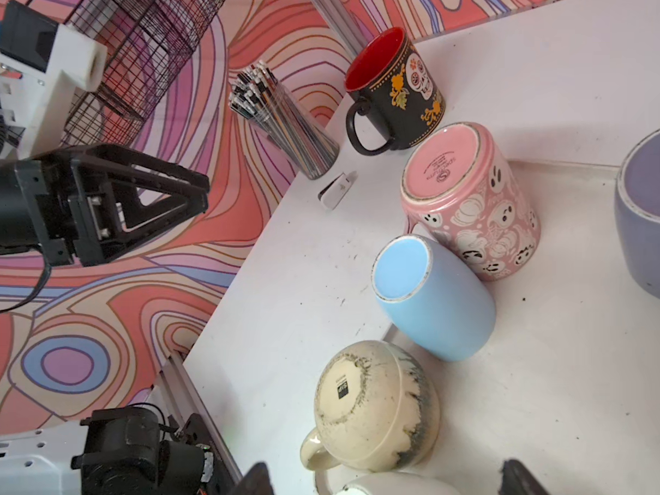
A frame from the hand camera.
To grasp the blue mug near [435, 299], what opening width is needed?
a: 19.7 cm
b: 12.1 cm
c: 7.4 cm
c

Q: distance between the black mug near [391, 88] and the blue mug near [435, 299]?
a: 18.4 cm
b: 31.3 cm
b

farther from camera: the black mug near [391, 88] or the pink mug near [460, 192]?
a: the pink mug
b: the black mug
b

How long is the blue mug near [435, 299], measured along its longest visible side?
a: 12.1 cm
b: 19.7 cm
a

The pink mug near [460, 192]: how wide?
a: 7.7 cm
b: 4.6 cm
a

